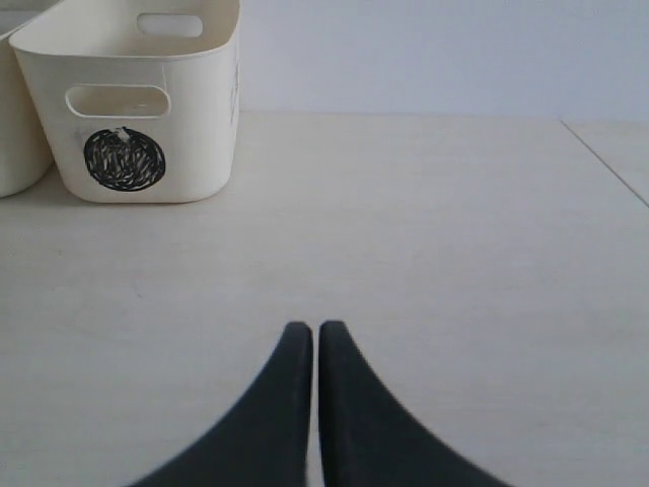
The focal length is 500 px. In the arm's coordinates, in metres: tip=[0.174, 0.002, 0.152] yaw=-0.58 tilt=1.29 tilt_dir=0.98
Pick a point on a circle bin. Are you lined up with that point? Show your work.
Circle bin: at (132, 78)
Going straight down, the gripper lands: below the picture
Gap right in the picture ≈ -0.143 m
Gap up in the picture ≈ 0.307 m
Picture right, in the arm's axes = (cos(yaw), sin(yaw)) = (cos(-0.58), sin(-0.58)) = (0.836, -0.548)
Picture up, in the arm's axes = (-sin(yaw), cos(yaw)) = (0.548, 0.836)
Move = gap right × picture right + gap up × picture up = -0.143 × (0.836, -0.548) + 0.307 × (0.548, 0.836) = (0.049, 0.335) m
New position = tip + move = (0.174, 0.002) + (0.049, 0.335) = (0.223, 0.337) m
Length of the move = √(0.049² + 0.335²) = 0.339 m
Lined up (within 0.02 m)? 0.339 ≥ 0.02, so no
